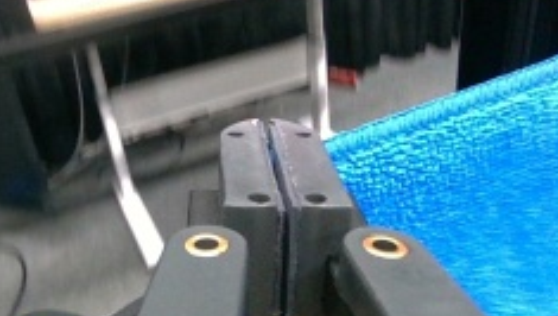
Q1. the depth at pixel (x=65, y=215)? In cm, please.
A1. 163.9 centimeters

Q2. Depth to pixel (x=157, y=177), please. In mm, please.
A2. 1791 millimeters

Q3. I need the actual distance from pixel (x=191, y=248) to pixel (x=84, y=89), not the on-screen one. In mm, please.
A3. 1836 millimeters

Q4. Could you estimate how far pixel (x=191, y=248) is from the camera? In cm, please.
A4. 7.1 centimeters

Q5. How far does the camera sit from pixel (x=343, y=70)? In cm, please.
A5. 232.8 centimeters

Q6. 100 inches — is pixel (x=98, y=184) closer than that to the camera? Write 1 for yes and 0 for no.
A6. 1

